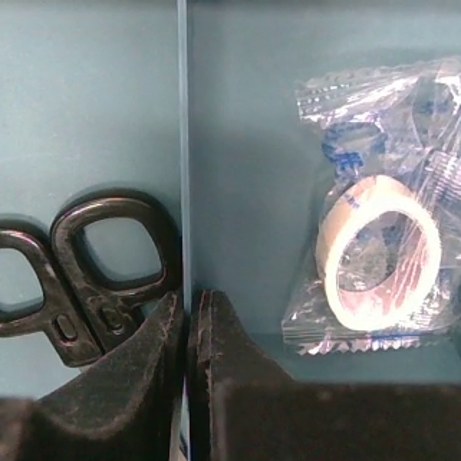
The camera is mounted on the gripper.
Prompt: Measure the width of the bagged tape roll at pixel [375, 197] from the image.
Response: 3.1 centimetres.

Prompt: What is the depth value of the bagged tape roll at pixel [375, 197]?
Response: 12.4 centimetres.

